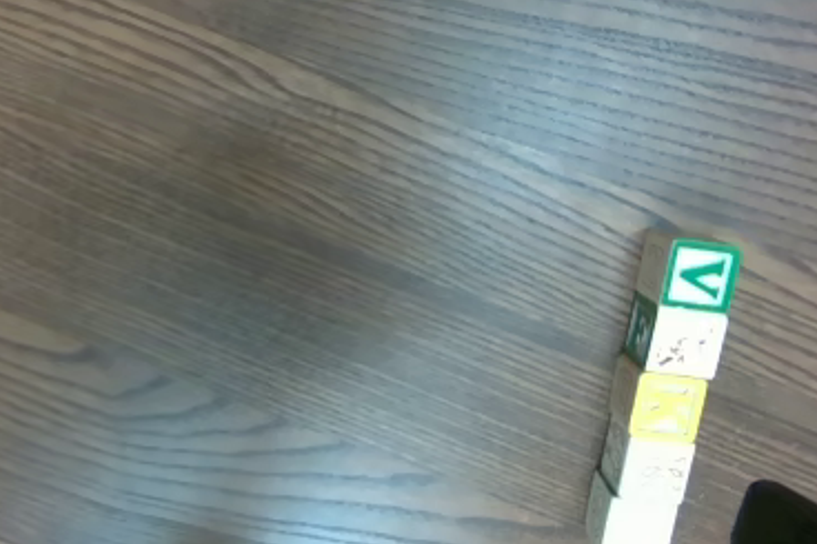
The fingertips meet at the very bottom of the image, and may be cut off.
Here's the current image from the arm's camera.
How much reach is still needed along the approach axis to get level with the yellow block, in cm? Reply in plain English.
Answer: In the pointing direction, the distance still to close between the jaws and the yellow block is 18.7 centimeters.
How far left or right of the fingertips is the yellow block, in cm? Reply in plain English.
Answer: Relative to the jaws, the side-to-side position of the yellow block is 13.9 centimeters right.
